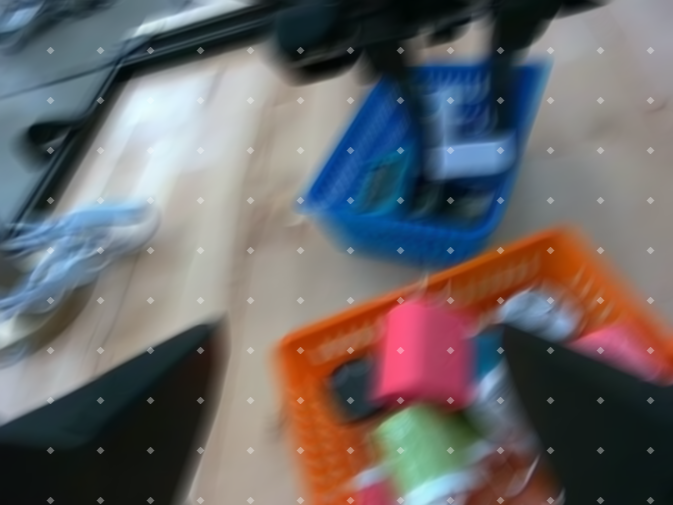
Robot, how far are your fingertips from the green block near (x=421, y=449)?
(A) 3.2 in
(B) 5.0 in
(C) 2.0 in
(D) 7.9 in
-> A
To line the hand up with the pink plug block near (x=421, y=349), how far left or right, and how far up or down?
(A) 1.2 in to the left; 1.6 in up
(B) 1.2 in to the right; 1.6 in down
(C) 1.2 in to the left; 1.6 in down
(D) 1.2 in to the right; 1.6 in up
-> B
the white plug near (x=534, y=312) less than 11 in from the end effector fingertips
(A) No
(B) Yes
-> B
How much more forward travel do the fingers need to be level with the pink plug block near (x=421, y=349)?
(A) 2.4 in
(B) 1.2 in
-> A
